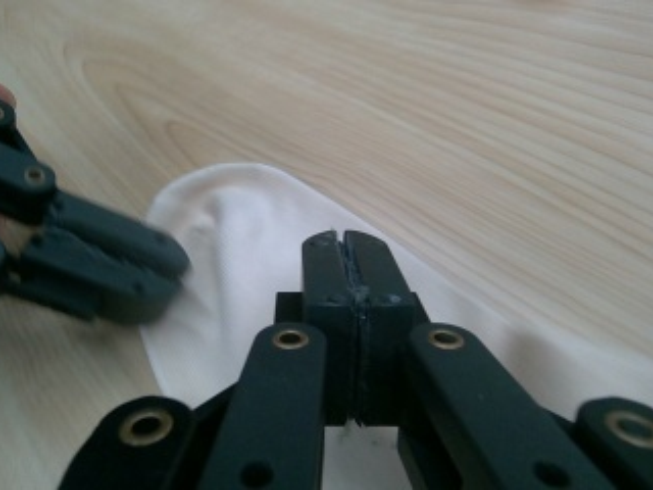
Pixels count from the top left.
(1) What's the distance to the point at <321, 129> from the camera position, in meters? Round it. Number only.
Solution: 0.17
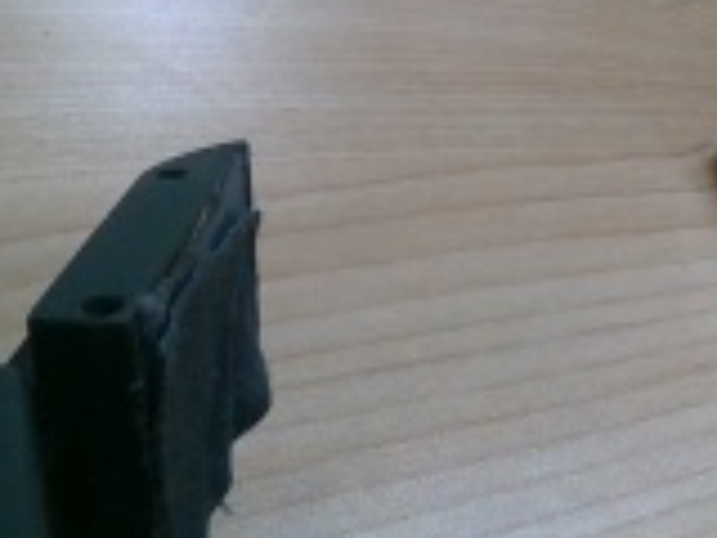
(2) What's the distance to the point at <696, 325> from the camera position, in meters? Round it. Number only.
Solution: 0.17
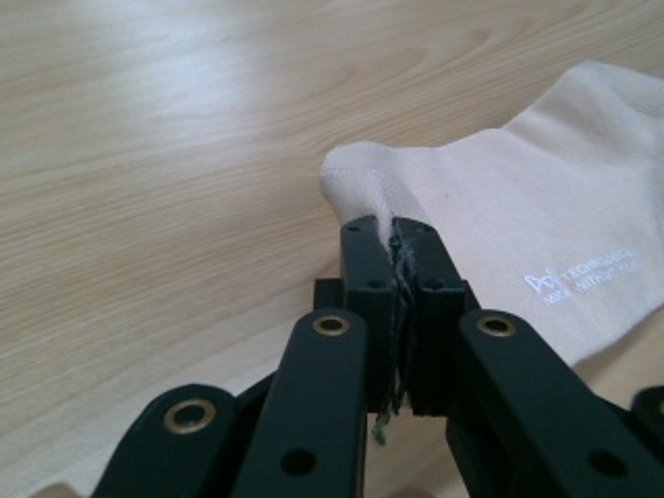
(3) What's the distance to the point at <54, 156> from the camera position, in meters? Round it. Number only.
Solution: 0.17
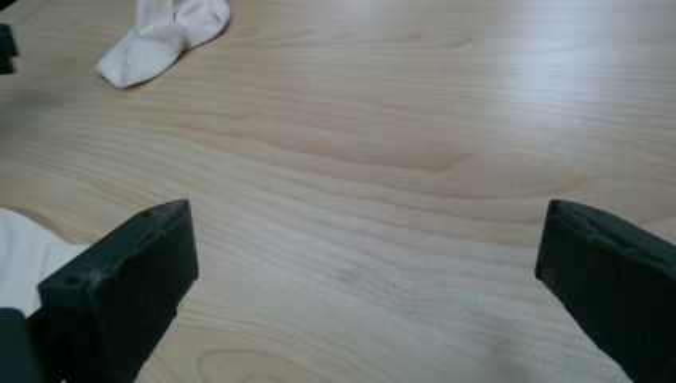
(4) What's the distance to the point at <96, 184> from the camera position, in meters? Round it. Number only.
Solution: 0.22
